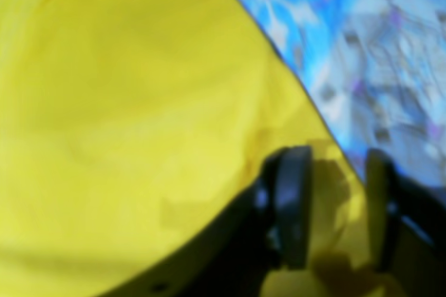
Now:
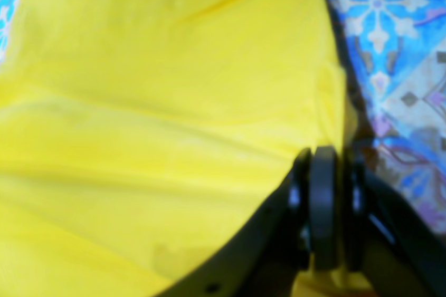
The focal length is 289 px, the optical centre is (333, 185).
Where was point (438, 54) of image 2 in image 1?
[346, 37]
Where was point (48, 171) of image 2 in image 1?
out of view
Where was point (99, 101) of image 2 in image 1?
out of view
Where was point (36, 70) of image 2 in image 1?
out of view
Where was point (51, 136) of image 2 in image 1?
out of view
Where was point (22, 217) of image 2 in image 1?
out of view
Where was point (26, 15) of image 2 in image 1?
out of view
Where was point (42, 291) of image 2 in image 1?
out of view
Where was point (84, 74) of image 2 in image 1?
out of view
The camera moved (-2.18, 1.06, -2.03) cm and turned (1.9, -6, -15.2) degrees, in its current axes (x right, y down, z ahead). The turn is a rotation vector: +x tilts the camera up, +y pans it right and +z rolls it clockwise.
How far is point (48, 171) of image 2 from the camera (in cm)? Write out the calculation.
Match in image 1: out of view, so can't triangulate
Estimated depth ≈ 14.5 cm
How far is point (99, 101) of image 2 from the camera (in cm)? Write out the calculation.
Match in image 1: out of view, so can't triangulate
Estimated depth ≈ 15.2 cm
